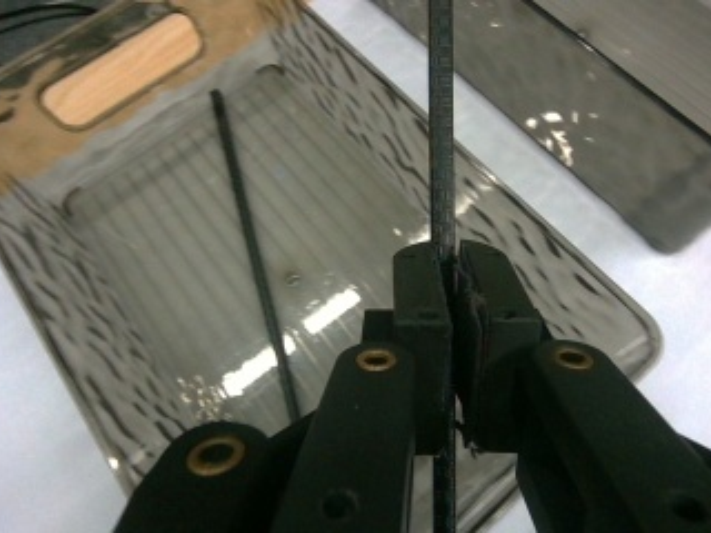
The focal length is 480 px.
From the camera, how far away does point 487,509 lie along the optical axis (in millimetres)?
134

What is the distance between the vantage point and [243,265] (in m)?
0.253

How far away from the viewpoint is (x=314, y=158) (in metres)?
0.271

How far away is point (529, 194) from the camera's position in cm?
24.6

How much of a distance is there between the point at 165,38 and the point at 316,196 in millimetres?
110

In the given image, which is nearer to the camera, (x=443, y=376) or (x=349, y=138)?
(x=443, y=376)

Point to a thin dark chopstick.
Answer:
[441, 134]

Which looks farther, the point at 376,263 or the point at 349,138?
the point at 349,138

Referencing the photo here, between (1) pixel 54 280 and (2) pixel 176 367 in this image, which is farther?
(2) pixel 176 367

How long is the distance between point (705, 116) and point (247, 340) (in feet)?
0.887

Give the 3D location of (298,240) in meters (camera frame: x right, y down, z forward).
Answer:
(-0.029, -0.013, 0.254)

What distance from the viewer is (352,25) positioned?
0.308 m

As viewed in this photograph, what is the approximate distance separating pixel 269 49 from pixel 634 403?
0.938 ft

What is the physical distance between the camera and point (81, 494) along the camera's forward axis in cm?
22.6

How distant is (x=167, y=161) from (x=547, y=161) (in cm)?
21.3

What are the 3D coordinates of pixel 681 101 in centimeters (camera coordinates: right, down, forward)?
(18.1, -9.2, 25.1)

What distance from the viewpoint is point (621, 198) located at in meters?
0.224

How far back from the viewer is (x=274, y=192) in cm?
26.7
